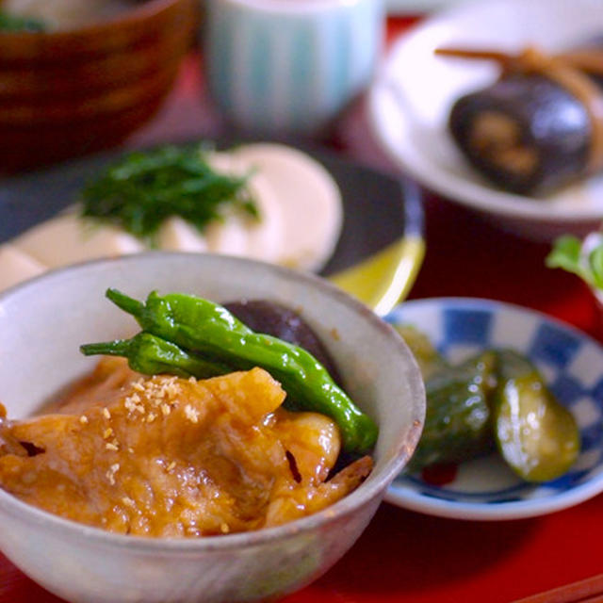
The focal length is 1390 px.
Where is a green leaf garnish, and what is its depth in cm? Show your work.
Pixel: (165, 191)
Endpoints: (82, 195), (246, 187)
Span in pixels = √((246 − 82)² + (195 − 187)²) = 164 px
Actual span ≈ 6.0 cm
Depth = focal length × actual span ÷ span in pixels = 1390 × 6.0 ÷ 164 = 50.9 cm
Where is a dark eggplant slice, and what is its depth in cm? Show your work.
Pixel: (523, 133)
Endpoints: (451, 114), (589, 152)
Span in pixels = √((589 − 451)² + (152 − 114)²) = 143 px
Actual span ≈ 5.6 cm
Depth = focal length × actual span ÷ span in pixels = 1390 × 5.6 ÷ 143 = 54.4 cm
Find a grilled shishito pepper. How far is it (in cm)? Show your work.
Pixel: (239, 354)
Endpoints: (106, 292), (375, 425)
Span in pixels = √((375 − 106)² + (425 − 292)²) = 300 px
Actual span ≈ 7.9 cm
Depth = focal length × actual span ÷ span in pixels = 1390 × 7.9 ÷ 300 = 36.6 cm
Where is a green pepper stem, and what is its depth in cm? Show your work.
Pixel: (106, 348)
Endpoints: (80, 350), (129, 347)
Span in pixels = √((129 − 80)² + (350 − 347)²) = 49 px
Actual span ≈ 1.3 cm
Depth = focal length × actual span ÷ span in pixels = 1390 × 1.3 ÷ 49 = 36.9 cm
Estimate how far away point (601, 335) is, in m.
0.472
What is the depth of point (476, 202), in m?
0.524
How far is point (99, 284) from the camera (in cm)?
39.5
